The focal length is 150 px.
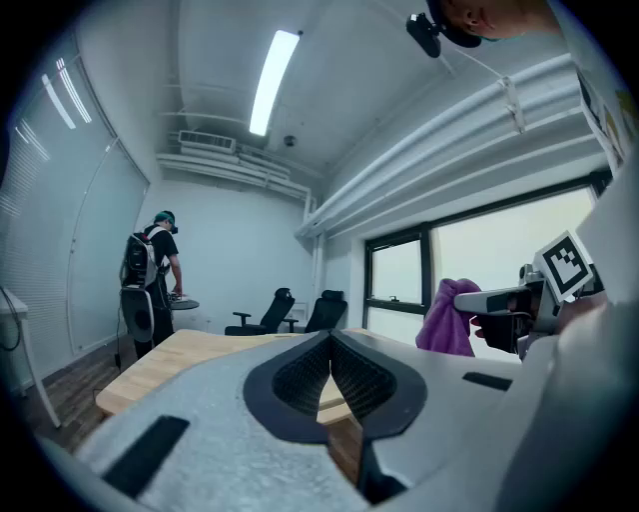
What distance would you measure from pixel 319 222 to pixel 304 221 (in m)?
0.284

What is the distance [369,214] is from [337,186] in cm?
95.0

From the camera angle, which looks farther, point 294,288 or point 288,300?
point 294,288

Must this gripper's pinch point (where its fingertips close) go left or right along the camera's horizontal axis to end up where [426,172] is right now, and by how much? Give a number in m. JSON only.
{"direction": "right", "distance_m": 0.832}

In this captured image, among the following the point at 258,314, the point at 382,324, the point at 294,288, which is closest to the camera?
the point at 382,324

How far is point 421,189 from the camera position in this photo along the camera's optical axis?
47.94 inches

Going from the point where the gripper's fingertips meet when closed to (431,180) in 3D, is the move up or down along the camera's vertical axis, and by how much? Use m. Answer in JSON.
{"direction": "up", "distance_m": 0.724}

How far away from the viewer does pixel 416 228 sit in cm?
150.4

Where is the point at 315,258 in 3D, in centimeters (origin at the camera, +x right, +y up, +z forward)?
(-16.7, -4.6, 256.4)

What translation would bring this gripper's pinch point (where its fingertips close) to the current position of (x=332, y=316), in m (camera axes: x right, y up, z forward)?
(0.097, -0.733, 1.765)

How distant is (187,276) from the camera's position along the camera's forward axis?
5.927 ft

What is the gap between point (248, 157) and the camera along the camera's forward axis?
6.722 ft

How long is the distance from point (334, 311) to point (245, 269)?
1.567m

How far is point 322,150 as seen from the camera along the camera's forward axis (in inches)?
87.80

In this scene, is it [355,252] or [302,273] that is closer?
[355,252]

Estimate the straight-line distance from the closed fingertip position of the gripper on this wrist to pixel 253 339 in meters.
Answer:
0.953

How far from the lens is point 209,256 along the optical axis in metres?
2.031

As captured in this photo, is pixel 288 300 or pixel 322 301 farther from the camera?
pixel 322 301

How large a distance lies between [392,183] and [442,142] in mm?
546

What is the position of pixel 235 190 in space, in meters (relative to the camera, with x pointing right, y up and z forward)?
(-1.627, 1.185, 2.386)

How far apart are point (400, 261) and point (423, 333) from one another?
1669 millimetres

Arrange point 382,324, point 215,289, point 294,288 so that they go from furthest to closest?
point 294,288, point 215,289, point 382,324

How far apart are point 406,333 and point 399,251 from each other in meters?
0.951

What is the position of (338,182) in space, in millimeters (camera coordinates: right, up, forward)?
(241, 1250, 2424)

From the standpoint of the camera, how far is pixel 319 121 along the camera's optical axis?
1.718 meters

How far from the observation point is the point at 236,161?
1.929m

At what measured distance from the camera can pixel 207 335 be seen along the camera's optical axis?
717 mm
